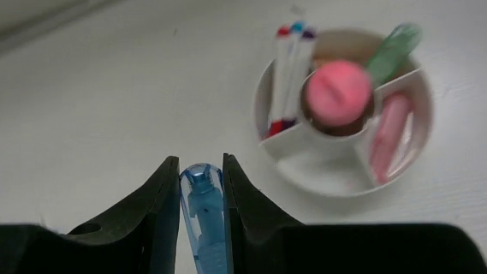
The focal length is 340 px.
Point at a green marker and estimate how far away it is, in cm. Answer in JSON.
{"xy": [393, 52], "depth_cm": 26.9}
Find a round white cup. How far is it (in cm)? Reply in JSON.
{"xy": [329, 175], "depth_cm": 36.3}
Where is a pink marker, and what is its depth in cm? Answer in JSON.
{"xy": [389, 135], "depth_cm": 26.7}
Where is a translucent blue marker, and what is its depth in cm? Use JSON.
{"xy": [206, 241], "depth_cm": 15.2}
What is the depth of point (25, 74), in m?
0.529
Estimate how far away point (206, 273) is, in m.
0.159
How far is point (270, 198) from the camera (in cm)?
37.8
